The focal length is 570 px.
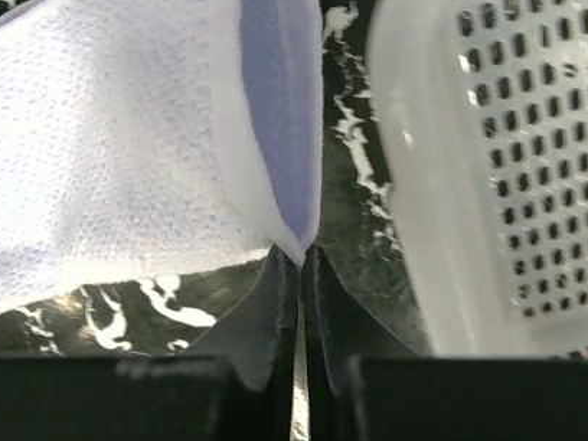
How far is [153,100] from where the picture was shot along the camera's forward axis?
0.705 ft

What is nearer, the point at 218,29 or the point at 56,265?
the point at 218,29

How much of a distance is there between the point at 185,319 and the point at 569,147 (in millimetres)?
207

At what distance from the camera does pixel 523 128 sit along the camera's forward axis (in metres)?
0.24

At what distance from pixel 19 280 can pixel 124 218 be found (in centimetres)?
7.0

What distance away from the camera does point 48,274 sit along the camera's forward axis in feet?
0.86

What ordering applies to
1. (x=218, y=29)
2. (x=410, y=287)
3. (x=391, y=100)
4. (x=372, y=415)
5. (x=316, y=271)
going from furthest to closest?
(x=410, y=287) → (x=391, y=100) → (x=218, y=29) → (x=316, y=271) → (x=372, y=415)

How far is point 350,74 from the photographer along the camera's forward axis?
237 mm

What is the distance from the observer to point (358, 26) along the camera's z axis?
22.7 cm

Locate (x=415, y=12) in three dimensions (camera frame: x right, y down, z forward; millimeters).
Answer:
(50, -85, 223)

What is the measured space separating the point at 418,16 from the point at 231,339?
0.18 m

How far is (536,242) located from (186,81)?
18.4 cm

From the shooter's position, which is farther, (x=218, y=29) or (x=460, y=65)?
(x=460, y=65)

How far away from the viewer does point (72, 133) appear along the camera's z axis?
231mm

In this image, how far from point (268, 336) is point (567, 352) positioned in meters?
0.27

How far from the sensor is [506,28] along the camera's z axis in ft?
0.73

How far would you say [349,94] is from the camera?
0.24 meters

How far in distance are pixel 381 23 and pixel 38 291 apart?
19.8cm

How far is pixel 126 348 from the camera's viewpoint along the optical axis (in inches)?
12.26

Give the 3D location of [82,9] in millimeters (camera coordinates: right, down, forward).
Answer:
(-80, -80, 211)

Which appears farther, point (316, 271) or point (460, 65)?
point (460, 65)

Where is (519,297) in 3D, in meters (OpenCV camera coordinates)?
(0.118, 0.040, 0.294)

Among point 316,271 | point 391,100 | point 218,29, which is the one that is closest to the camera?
point 316,271
